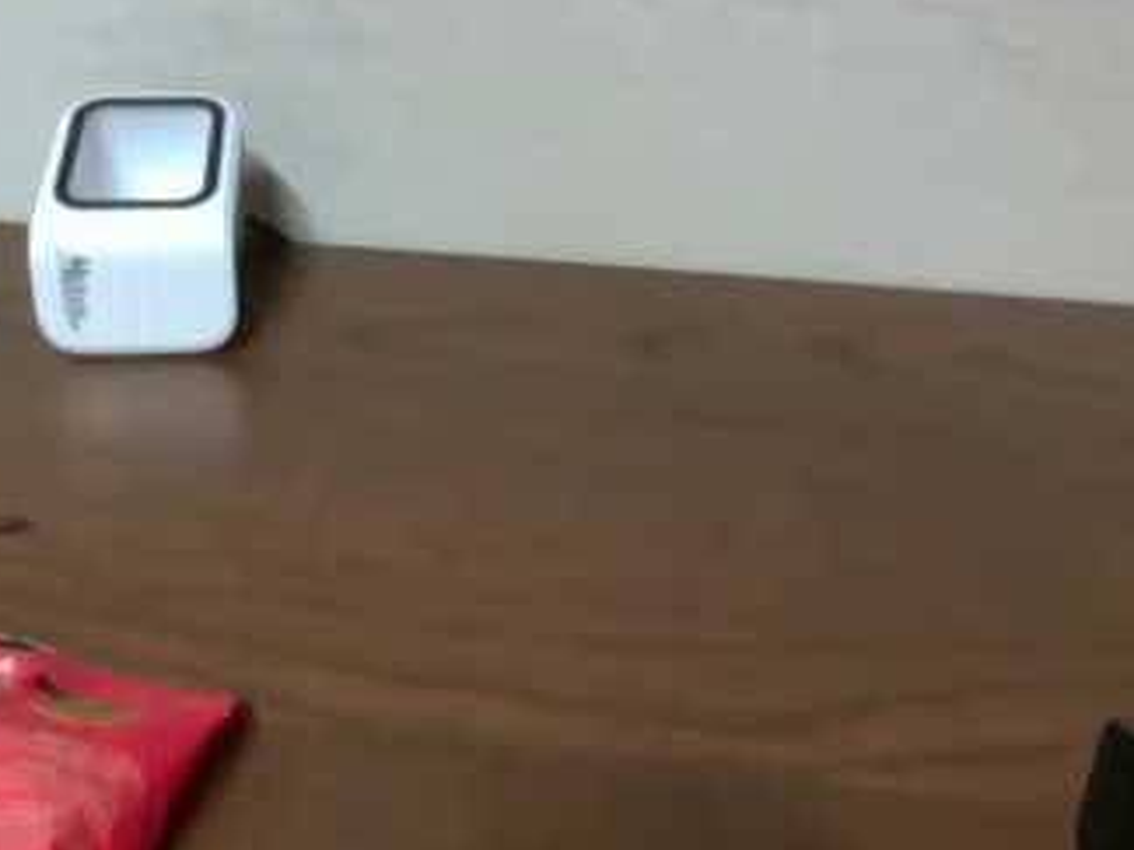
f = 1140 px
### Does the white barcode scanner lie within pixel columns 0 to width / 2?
yes

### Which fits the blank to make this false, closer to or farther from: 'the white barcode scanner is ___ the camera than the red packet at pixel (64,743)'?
closer to

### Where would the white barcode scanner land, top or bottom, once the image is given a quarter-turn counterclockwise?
bottom

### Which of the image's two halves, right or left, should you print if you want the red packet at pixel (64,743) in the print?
left

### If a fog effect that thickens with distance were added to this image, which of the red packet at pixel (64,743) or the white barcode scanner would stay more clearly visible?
the red packet

